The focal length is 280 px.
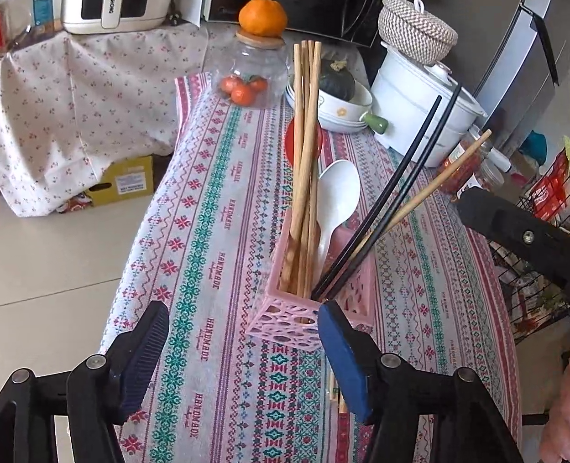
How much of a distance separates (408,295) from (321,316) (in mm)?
269

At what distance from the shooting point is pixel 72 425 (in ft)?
0.130

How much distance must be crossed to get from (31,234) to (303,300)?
714mm

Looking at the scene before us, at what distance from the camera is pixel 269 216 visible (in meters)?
0.336

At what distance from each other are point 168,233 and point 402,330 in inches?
11.49

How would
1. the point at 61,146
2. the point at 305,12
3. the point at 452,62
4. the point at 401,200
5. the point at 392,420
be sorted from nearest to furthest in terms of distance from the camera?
1. the point at 392,420
2. the point at 401,200
3. the point at 61,146
4. the point at 305,12
5. the point at 452,62

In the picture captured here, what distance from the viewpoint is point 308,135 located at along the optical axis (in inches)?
6.85

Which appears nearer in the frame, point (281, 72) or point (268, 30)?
point (268, 30)

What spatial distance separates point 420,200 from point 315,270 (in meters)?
0.100

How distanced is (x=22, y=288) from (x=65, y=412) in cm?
64.4

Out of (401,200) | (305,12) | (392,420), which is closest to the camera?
(392,420)

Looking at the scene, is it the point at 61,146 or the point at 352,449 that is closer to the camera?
the point at 352,449

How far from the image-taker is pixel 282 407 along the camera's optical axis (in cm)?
21.5

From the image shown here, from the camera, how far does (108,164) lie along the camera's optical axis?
1.595 feet

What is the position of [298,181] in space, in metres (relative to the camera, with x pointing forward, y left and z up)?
(0.187, -0.009, 0.033)

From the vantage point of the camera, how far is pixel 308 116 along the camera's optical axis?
0.171m

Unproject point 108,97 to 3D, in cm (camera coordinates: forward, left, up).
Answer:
(46.0, 36.5, 29.2)

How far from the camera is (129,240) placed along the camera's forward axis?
0.586 metres

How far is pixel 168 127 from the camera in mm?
609

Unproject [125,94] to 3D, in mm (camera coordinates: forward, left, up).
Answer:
(482, 335, 302)

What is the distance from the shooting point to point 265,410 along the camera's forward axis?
20.9cm

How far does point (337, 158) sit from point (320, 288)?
0.940 ft
